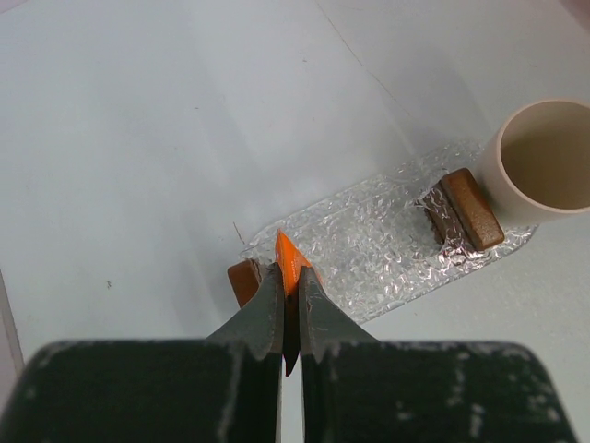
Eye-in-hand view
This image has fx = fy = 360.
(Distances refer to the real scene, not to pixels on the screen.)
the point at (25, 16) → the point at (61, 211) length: 0.254 metres.
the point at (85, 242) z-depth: 0.364 metres.
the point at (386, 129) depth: 0.355 metres.
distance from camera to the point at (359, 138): 0.356 metres.
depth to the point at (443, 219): 0.264 metres.
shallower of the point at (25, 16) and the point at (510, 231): The point at (510, 231).
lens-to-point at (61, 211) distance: 0.373 metres.
